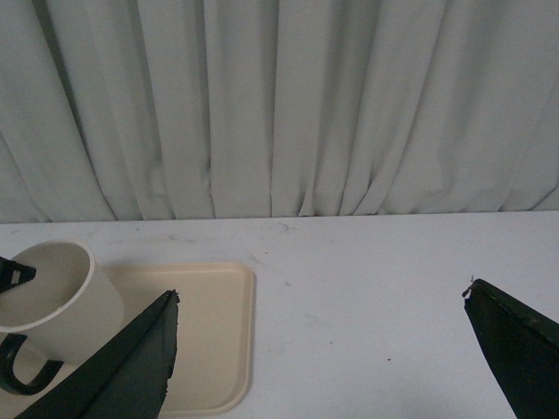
Order the point at column 205, row 168 and the plate seen at column 217, row 333 by distance to the camera: which is closest? The plate seen at column 217, row 333.
Which one is closer up, the point at column 372, row 287 or the point at column 372, row 212? The point at column 372, row 287.
From this vantage point, how far off is the point at column 51, row 88? I need it in mm. Roughly is fine. Approximately 477 mm.
Roughly how far is the point at column 205, row 168 from the plate seen at column 217, row 333 in the actual scene? I need it in mm. Roughly is fine. Approximately 261 mm.
depth of the point at column 265, row 275
I need it in mm. Roughly is fine. Approximately 503 mm.
If I'm looking through this camera, how far away is the point at column 202, row 104? I need it in mm. Roughly is fine. Approximately 497 mm.
